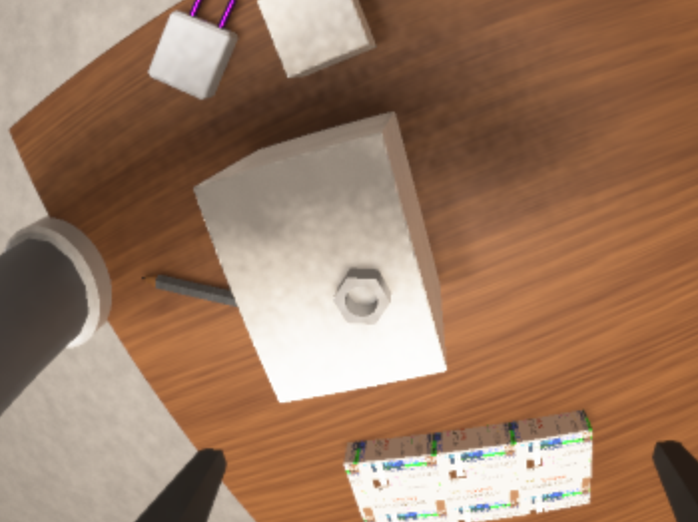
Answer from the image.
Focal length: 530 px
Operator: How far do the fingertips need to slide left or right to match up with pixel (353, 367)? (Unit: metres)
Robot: Left 0.035 metres
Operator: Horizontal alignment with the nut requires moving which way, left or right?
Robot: Left
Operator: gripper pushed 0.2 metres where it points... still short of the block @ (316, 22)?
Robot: No
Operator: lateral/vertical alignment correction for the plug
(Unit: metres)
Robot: Left 0.127 metres / up 0.096 metres
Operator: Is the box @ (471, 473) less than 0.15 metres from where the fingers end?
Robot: No
